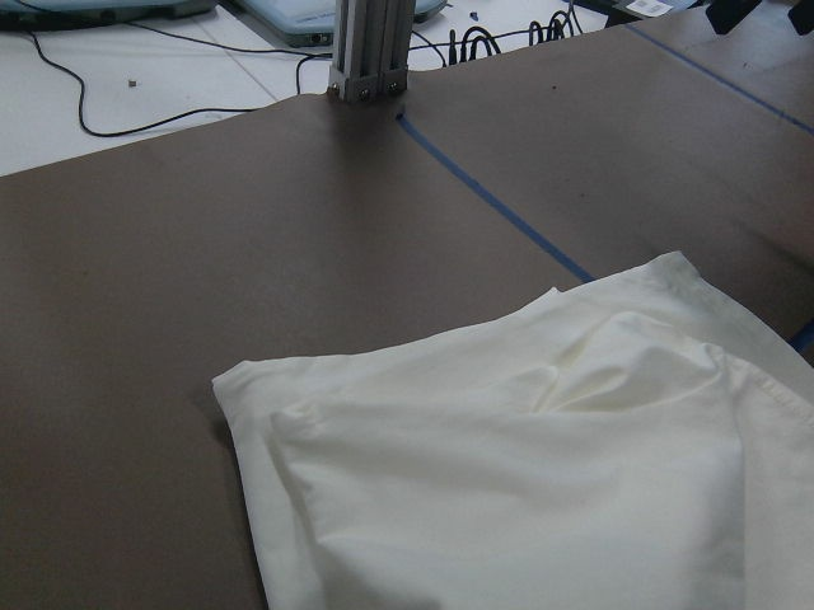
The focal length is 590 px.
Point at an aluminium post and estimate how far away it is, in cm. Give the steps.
Position in the image: (370, 52)
Opposite edges: (333, 48), (408, 54)
Span in the image = √((408 − 333)² + (54 − 48)²) = 75 px
True span ≈ 6.6 cm
Distance = focal length × true span / span in the image = 590 × 6.6 / 75 = 51.9 cm
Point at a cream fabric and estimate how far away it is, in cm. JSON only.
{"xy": [534, 483], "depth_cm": 29.4}
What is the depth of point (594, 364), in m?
0.35
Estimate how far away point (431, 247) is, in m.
0.41
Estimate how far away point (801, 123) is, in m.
0.63
